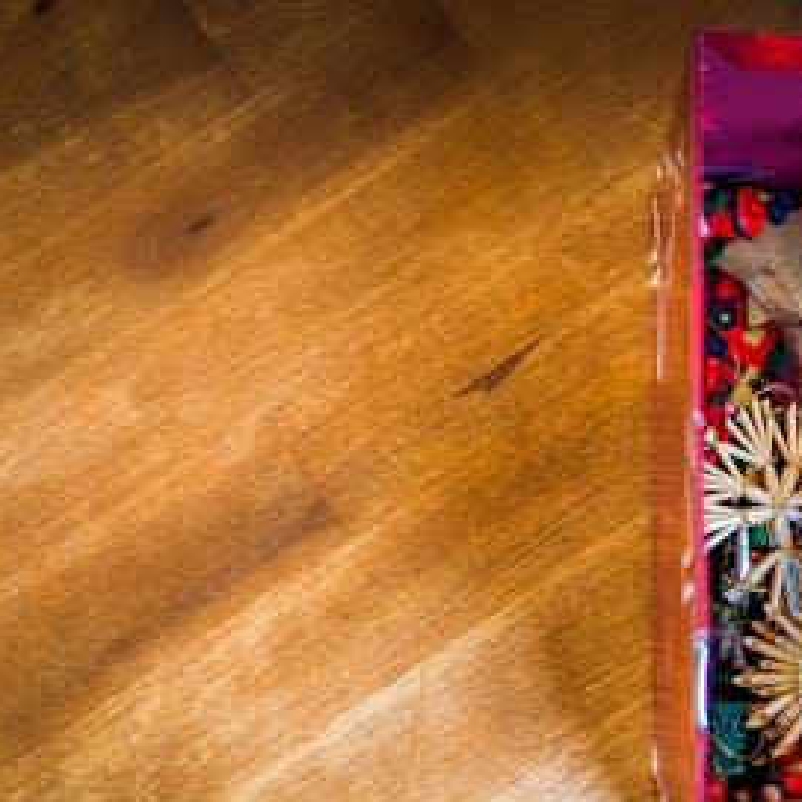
distance from camera to the christmas ornament located at (x=765, y=495)?
50.9 centimeters
